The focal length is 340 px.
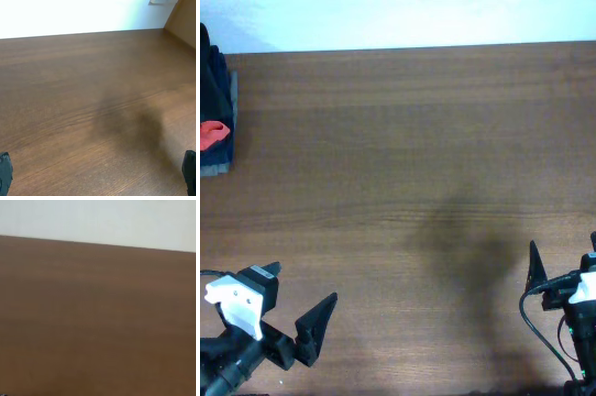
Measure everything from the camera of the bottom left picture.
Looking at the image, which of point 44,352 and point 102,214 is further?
point 102,214

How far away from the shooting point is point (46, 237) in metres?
0.68

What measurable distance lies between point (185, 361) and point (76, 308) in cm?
16.8

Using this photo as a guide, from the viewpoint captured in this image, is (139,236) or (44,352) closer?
(44,352)

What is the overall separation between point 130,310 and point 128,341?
6.5cm

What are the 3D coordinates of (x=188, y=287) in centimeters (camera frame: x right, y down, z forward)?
(13.5, -1.6, 49.8)

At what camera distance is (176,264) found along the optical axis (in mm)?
562

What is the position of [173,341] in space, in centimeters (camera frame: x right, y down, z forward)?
(8.8, 5.1, 39.3)

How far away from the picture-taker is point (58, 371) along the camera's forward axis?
367mm

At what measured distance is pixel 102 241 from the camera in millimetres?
647

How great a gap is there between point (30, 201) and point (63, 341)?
338mm

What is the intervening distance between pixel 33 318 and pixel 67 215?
25.8 cm

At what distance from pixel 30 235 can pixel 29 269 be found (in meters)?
0.13

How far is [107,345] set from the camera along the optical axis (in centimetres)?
39.6

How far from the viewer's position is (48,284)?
52.6 cm

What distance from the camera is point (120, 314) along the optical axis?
0.45 metres

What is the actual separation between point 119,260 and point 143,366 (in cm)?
26.5

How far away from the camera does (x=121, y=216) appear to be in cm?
61.1

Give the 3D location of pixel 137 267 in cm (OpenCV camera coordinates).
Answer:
(6.6, -4.9, 56.1)

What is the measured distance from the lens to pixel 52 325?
1.431ft
